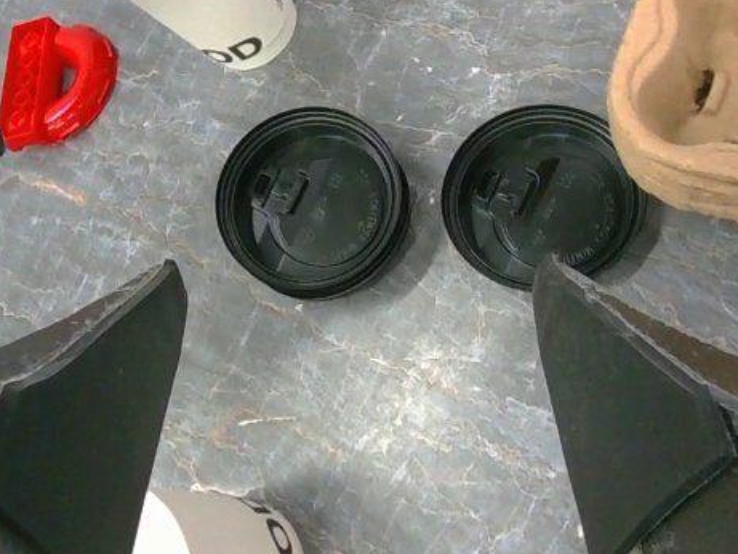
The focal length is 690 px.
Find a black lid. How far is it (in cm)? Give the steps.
Position in the image: (314, 189)
Endpoints: (246, 136), (383, 273)
Span in the image = sqrt((383 - 246)**2 + (273 - 136)**2) = 194 px
Real span ~ 10.1 cm
Distance from the camera = focal length * real span / span in the image = 690 * 10.1 / 194 = 35.9 cm
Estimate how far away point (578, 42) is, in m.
0.360
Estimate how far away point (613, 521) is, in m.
0.101
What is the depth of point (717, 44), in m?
0.289
